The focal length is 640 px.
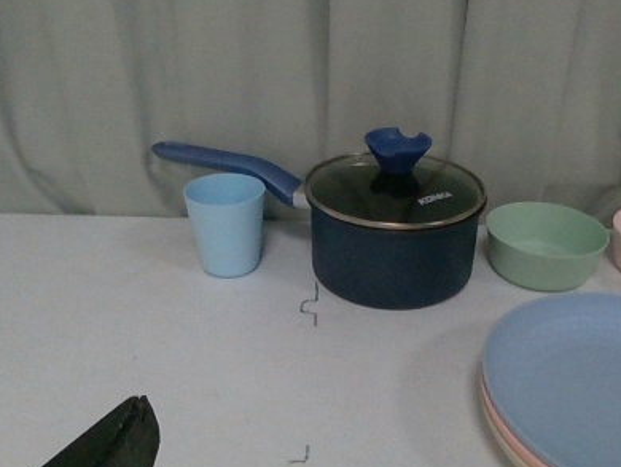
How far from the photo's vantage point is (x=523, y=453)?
0.378 meters

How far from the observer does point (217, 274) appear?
62.6 centimetres

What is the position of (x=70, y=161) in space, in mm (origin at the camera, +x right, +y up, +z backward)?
(-256, 76, -698)

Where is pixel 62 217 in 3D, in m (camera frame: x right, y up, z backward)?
(-0.282, 0.017, -0.741)

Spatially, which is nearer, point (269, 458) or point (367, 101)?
point (269, 458)

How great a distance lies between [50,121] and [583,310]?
0.547 metres

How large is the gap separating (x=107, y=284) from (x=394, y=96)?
334 millimetres

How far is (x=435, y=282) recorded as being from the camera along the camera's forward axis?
1.861 ft

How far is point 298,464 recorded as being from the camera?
41.5cm

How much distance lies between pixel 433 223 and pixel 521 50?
7.78 inches

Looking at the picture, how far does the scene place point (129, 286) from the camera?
61.3cm

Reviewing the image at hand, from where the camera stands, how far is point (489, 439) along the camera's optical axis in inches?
17.03

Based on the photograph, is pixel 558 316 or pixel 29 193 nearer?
pixel 558 316

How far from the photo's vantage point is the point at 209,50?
24.26 inches

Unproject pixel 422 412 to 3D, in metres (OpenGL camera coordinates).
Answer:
(0.083, -0.131, -0.457)

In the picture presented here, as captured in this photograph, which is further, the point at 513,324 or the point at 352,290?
the point at 352,290

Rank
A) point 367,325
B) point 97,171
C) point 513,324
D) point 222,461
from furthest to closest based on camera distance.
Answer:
1. point 97,171
2. point 367,325
3. point 513,324
4. point 222,461

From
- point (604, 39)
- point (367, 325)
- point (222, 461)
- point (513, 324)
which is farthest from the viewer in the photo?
point (604, 39)

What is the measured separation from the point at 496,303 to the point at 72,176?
46.8 centimetres

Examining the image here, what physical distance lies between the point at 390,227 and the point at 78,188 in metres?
0.378

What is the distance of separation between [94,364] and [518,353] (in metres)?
0.335

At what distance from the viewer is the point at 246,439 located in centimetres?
43.6

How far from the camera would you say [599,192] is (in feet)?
2.256
